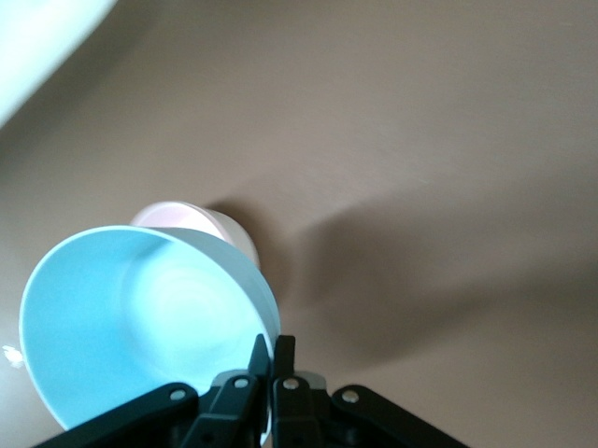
Operator: Determine the additional camera distance of the surface at (24, 413) over the surface at (234, 354). Round it. Reply in plain English.
Robot: 0.31 metres more distance.
Operator: Not the pixel distance, the real one: how far is the surface at (268, 124) from the surface at (11, 133)? Round it. Reply in plain English.
Robot: They're about 0.39 metres apart.
Operator: i need the depth for the surface at (573, 165)
Round it. Reply in plain English.
Robot: Roughly 0.22 metres from the viewpoint.
Operator: What distance is there between the surface at (234, 354) and the surface at (24, 413)? Round it. Reply in plain English.
Robot: roughly 0.51 metres
Operator: Estimate, in the real 3D scene, the distance from the surface at (541, 308) to the surface at (573, 165). Round it. Reply in plain English.
Robot: roughly 0.09 metres
Operator: please estimate depth for the surface at (268, 124)
Round it. Reply in plain English.
Robot: The depth is 0.31 metres.
Operator: What distance separates the surface at (229, 217) from the camera? Round it. Reply in plain English.
Robot: 0.33 metres.
Operator: Range to the surface at (541, 308)? Round it. Reply in plain English.
Robot: Looks like 0.23 metres.
